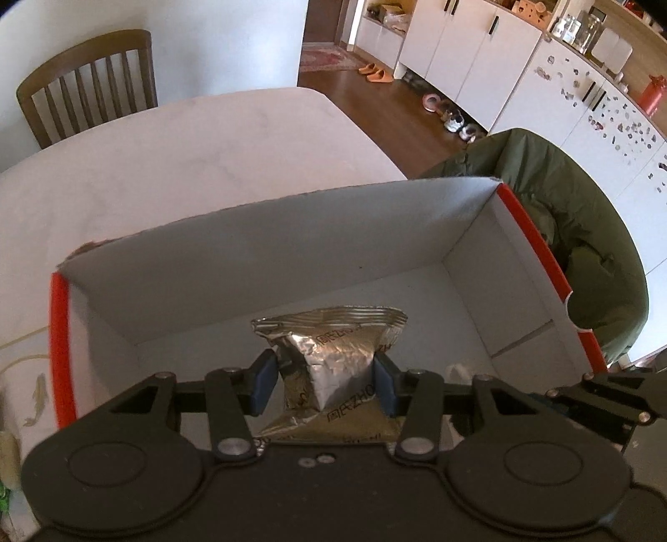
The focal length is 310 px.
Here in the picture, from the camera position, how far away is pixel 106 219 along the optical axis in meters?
0.245

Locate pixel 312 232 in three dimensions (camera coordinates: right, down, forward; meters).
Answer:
(-0.011, -0.027, 0.174)

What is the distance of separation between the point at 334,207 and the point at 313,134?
9.23 inches

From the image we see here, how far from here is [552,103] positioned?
1114 millimetres

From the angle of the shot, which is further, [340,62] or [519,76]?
[340,62]

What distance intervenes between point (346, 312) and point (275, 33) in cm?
113.8

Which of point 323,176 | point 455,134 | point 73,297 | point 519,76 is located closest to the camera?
point 73,297

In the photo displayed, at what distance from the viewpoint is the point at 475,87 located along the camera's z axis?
1.536 metres

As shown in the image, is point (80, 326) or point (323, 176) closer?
point (80, 326)

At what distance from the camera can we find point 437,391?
0.278 ft

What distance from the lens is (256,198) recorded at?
28.5 cm

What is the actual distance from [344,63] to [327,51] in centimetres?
30.7

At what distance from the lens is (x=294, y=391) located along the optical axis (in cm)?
13.1

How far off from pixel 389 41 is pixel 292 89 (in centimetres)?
241.2

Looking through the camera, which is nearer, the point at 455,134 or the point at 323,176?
the point at 323,176

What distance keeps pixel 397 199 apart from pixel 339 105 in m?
1.904

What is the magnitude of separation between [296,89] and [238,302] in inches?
14.35

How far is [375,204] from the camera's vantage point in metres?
0.175

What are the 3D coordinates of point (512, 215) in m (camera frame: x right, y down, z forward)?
(0.137, -0.049, 0.201)

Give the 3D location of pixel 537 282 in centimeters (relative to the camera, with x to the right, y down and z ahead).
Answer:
(15.1, 0.1, 18.9)

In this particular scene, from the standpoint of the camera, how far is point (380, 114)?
178.6cm

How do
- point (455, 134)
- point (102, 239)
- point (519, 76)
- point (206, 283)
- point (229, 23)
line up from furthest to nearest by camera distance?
point (455, 134)
point (519, 76)
point (229, 23)
point (102, 239)
point (206, 283)

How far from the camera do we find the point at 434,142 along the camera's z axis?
1.741 m
